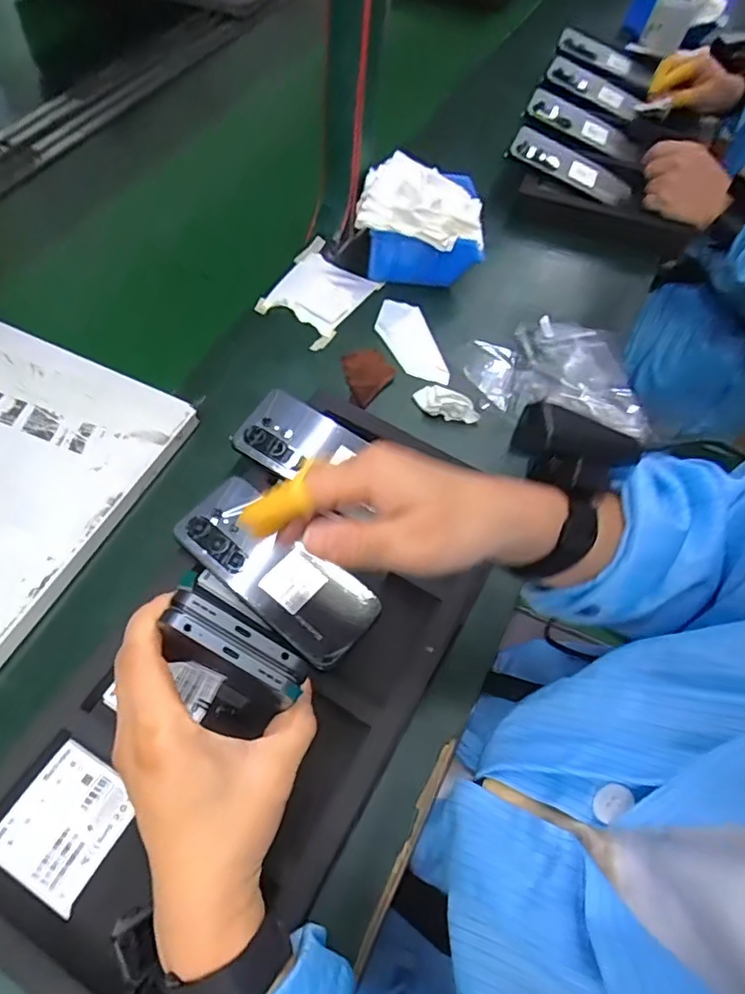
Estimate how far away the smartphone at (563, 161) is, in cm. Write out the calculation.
Opposite edges: (514, 138), (629, 201)
True span across the line of sight: about 17.6 cm
Span in the image = sqrt((629 - 514)^2 + (201 - 138)^2) = 131 px
Focal length: about 560 px
Depth = focal length * true span / span in the image = 560 * 17.6 / 131 = 75.2 cm
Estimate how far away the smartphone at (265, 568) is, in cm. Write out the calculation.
Opposite edges: (201, 502), (356, 642)
True span across the line of sight: about 16.7 cm
Span in the image = sqrt((356 - 201)^2 + (642 - 502)^2) = 209 px
Depth = focal length * true span / span in the image = 560 * 16.7 / 209 = 44.7 cm
